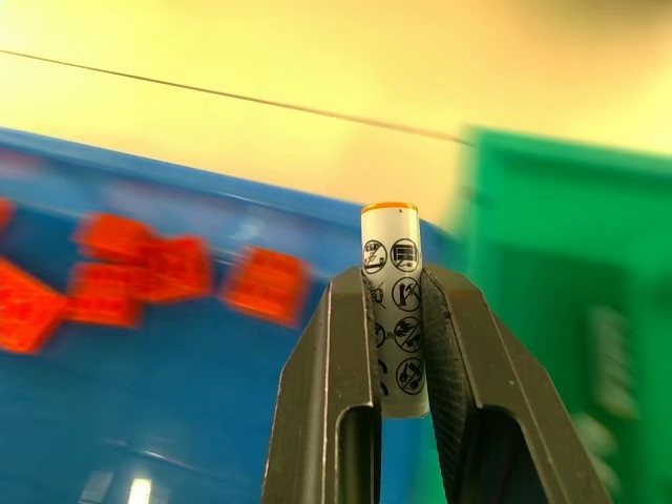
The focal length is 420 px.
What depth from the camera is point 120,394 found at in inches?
7.94

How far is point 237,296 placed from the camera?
203 millimetres

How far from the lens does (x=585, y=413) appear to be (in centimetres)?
18.7

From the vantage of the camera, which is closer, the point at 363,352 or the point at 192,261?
the point at 363,352

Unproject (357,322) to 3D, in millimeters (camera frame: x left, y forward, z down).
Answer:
(-5, 70, 12)

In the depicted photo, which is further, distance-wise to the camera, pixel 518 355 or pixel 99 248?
pixel 99 248

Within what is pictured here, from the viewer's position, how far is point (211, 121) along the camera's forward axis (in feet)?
0.896

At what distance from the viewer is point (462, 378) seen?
61 mm

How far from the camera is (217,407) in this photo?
0.198 metres

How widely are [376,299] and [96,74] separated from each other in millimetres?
308

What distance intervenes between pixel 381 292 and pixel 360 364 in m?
0.031

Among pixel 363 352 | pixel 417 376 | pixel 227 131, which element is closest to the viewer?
pixel 363 352

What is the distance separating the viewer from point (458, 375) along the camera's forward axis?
0.062 meters

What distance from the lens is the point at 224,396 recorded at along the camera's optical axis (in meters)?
0.199

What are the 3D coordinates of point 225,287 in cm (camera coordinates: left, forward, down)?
(5.5, 21.7, 1.9)

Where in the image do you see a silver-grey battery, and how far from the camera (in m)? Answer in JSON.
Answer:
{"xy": [392, 316], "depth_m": 0.089}

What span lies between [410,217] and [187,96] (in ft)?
0.800

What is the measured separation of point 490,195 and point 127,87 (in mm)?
259
